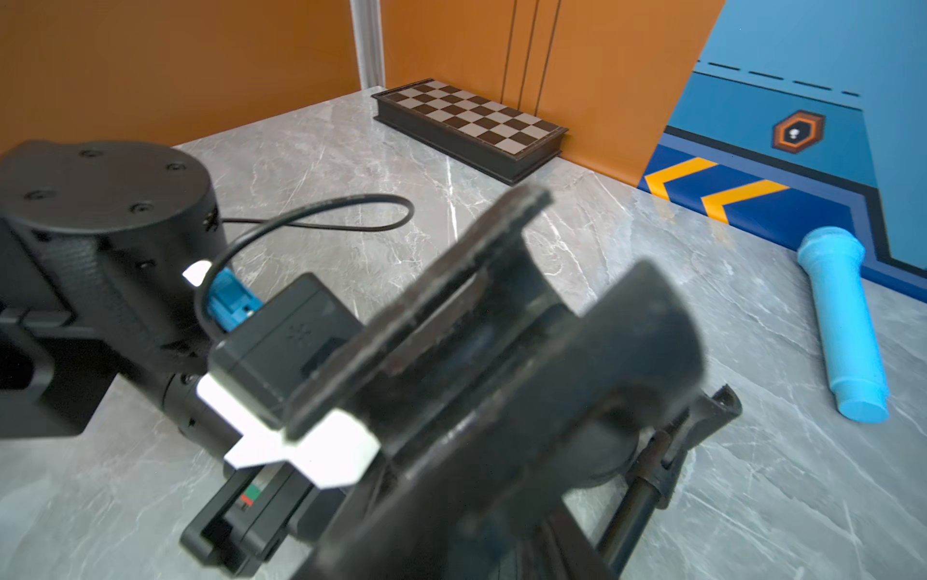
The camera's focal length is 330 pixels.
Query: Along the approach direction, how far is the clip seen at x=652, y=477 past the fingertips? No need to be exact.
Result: 3 inches forward.
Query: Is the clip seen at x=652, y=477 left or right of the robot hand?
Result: For the clip seen at x=652, y=477, it's right.
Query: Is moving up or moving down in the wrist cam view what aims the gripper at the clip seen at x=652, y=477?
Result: Down.
